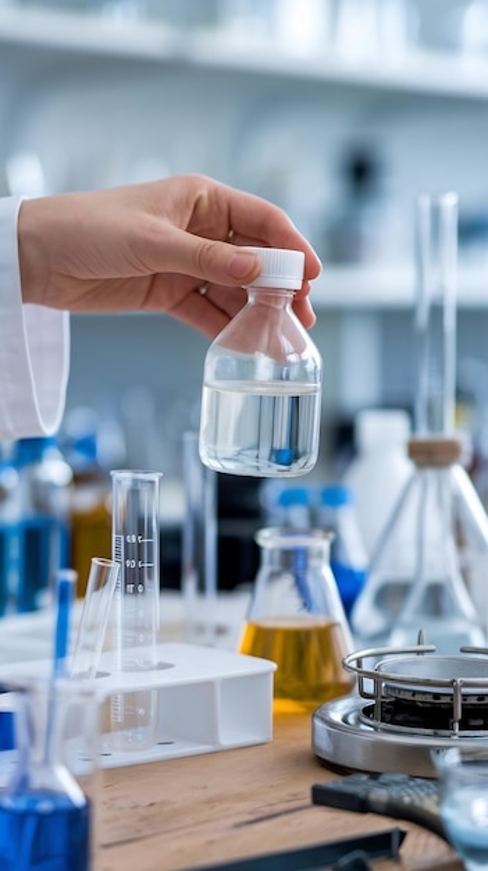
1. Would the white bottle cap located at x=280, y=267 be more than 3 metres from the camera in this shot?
no
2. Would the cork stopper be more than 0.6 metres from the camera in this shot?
yes
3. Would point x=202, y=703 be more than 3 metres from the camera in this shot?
no
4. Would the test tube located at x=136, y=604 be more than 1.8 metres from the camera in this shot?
no
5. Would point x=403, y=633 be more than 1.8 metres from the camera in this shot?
no
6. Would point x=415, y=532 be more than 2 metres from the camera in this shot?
no
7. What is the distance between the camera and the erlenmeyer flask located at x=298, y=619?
about 1.131 metres
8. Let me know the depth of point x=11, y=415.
about 1.269 metres
